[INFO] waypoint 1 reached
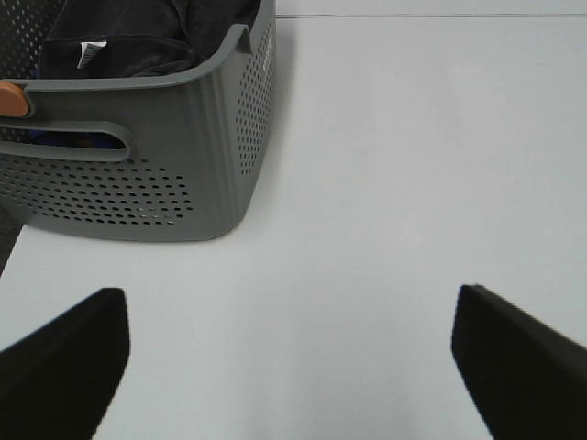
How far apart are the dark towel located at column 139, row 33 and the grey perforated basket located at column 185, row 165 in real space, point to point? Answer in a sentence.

The distance from the dark towel located at column 139, row 33 to the grey perforated basket located at column 185, row 165 is 23 centimetres.

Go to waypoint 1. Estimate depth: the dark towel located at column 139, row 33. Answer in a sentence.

From where the picture was taken, the dark towel located at column 139, row 33 is about 48 centimetres away.

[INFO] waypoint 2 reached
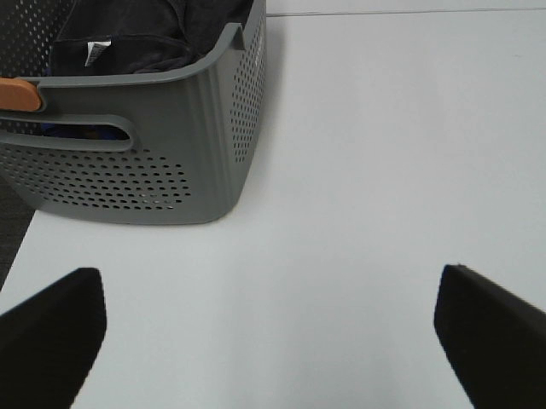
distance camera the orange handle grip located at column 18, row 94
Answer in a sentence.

From where the picture was taken, the orange handle grip located at column 18, row 94 is about 28 centimetres away.

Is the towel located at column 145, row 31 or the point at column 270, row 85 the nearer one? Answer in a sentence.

Measured from the camera, the closer of the towel located at column 145, row 31 and the point at column 270, row 85 is the towel located at column 145, row 31.

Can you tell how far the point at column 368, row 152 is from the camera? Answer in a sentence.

The image puts the point at column 368, row 152 at a depth of 49 centimetres.

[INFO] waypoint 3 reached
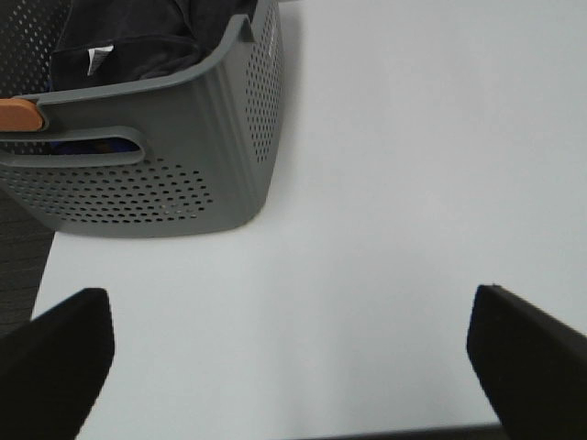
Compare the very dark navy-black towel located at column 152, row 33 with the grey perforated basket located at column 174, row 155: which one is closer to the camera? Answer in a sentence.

Between the very dark navy-black towel located at column 152, row 33 and the grey perforated basket located at column 174, row 155, the lens is nearest to the grey perforated basket.

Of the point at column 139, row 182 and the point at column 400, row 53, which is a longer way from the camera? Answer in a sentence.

Given the point at column 139, row 182 and the point at column 400, row 53, the farther one from the lens is the point at column 400, row 53.

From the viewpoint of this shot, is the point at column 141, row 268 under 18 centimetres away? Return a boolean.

false

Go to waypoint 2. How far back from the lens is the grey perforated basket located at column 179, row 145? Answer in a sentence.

The distance from the camera to the grey perforated basket located at column 179, row 145 is 33 centimetres.

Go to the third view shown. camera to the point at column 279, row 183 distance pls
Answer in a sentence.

The camera depth at the point at column 279, row 183 is 46 centimetres.

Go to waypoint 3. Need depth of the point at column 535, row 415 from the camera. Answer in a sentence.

The point at column 535, row 415 lies at roughly 9 centimetres from the camera.

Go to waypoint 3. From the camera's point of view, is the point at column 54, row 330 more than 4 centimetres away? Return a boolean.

true

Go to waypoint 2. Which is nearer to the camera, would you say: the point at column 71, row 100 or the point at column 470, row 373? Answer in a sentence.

Of the point at column 71, row 100 and the point at column 470, row 373, nearest the camera position is the point at column 470, row 373.

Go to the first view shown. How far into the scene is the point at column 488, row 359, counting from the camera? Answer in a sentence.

The point at column 488, row 359 sits 10 centimetres from the camera.

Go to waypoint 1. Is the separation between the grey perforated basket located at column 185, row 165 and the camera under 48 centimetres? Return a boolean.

true

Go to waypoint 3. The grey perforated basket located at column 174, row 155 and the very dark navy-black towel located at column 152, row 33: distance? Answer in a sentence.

The actual distance between the grey perforated basket located at column 174, row 155 and the very dark navy-black towel located at column 152, row 33 is close to 22 centimetres.

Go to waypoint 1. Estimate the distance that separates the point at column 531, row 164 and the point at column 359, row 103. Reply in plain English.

Straight-line distance, the point at column 531, row 164 to the point at column 359, row 103: 20 centimetres.

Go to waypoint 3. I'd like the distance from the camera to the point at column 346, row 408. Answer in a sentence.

Along the camera's viewing axis, the point at column 346, row 408 is 33 centimetres out.

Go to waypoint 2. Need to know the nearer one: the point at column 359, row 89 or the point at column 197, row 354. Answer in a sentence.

Of the two, the point at column 359, row 89 and the point at column 197, row 354, the one nearest the camera is the point at column 197, row 354.

